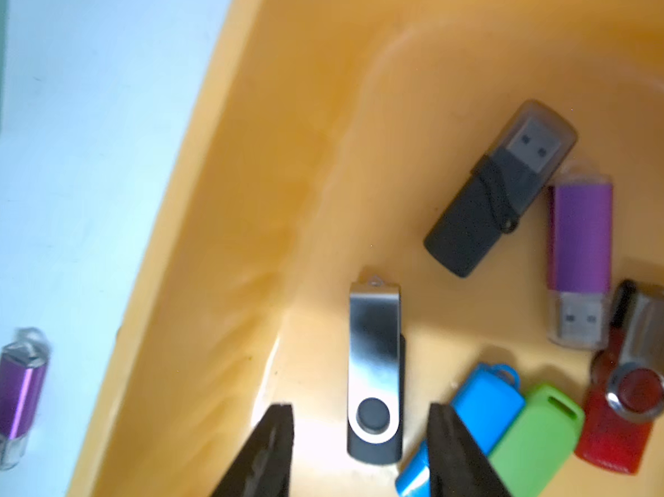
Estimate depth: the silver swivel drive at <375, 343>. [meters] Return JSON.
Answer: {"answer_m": 0.124}
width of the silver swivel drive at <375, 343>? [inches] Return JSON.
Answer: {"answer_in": 0.7}
